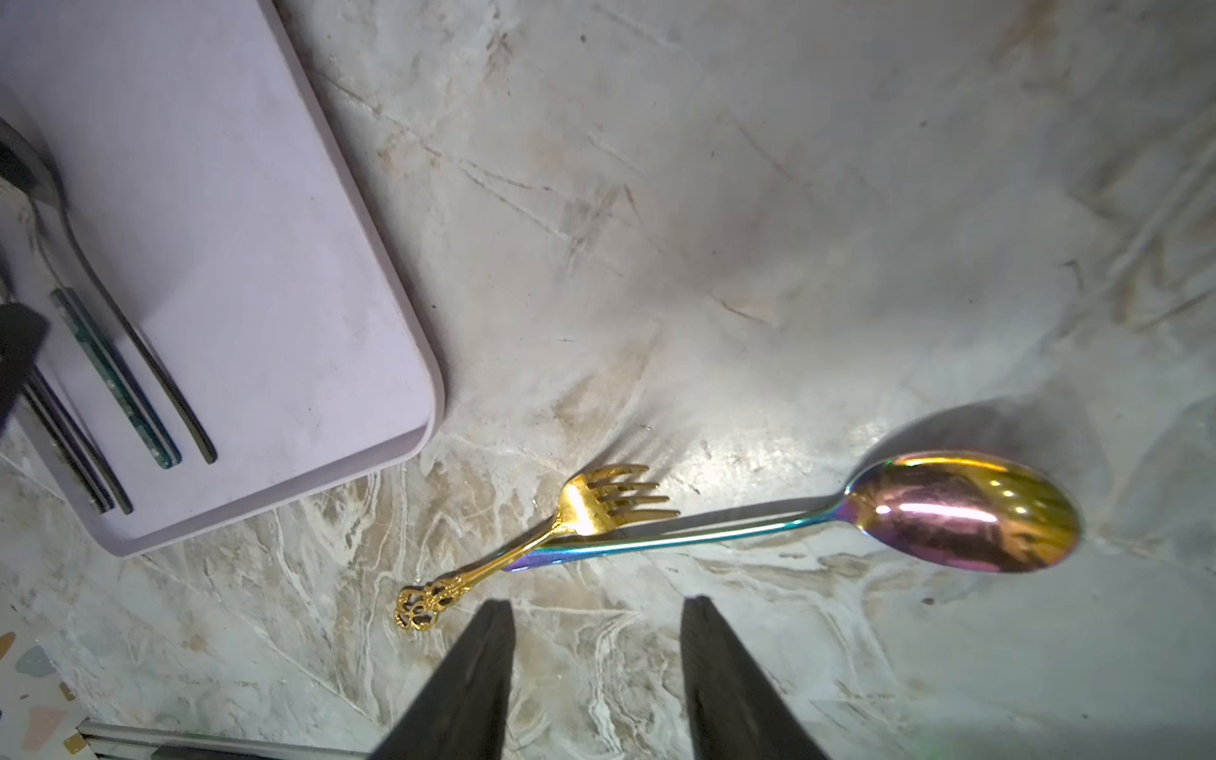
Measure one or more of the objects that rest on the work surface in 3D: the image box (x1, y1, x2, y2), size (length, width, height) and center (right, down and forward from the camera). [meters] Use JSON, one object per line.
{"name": "iridescent spoon", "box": [507, 451, 1082, 573], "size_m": [0.158, 0.033, 0.023], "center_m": [0.055, 0.046, 0.152]}

